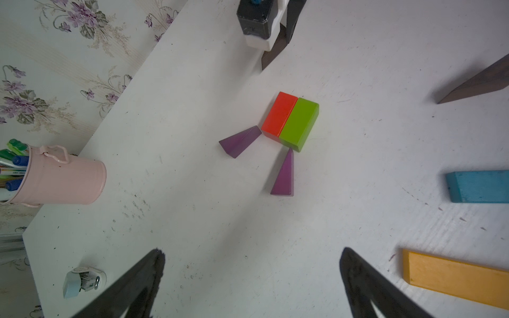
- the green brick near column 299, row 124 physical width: 3.3 cm
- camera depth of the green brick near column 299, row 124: 23.6 cm
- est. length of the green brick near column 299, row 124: 6.3 cm
